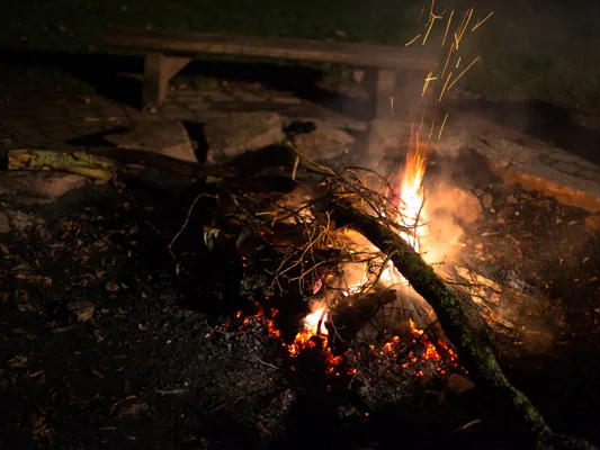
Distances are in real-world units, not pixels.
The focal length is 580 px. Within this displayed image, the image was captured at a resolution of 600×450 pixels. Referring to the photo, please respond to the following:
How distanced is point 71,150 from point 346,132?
2893mm

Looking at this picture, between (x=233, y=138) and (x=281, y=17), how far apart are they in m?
4.16

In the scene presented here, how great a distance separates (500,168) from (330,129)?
1.86 m

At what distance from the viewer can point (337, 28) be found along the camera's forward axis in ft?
29.8

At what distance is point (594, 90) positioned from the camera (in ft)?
25.8

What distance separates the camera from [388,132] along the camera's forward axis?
19.4 feet

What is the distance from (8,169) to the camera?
4.81 meters

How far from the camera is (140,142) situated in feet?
18.1

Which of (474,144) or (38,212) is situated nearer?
(38,212)

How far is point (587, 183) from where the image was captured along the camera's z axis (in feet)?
17.0

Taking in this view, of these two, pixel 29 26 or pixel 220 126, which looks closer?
pixel 220 126

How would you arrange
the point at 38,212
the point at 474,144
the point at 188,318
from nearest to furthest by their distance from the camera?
the point at 188,318, the point at 38,212, the point at 474,144

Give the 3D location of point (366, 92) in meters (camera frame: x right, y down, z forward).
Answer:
(0.89, -1.77, 7.70)

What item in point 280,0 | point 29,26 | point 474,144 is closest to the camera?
point 474,144

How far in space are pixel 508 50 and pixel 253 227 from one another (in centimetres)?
654

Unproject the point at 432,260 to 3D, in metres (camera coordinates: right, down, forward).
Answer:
(1.02, 0.27, 4.39)

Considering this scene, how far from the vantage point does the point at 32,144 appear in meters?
5.54

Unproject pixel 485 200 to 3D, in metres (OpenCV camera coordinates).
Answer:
(1.70, -0.22, 5.22)

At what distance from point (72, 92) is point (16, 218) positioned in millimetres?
2835

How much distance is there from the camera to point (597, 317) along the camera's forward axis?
12.9ft

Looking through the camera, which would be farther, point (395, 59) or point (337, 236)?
point (395, 59)

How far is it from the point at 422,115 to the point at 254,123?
86.2 inches

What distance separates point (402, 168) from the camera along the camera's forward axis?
5.40 meters
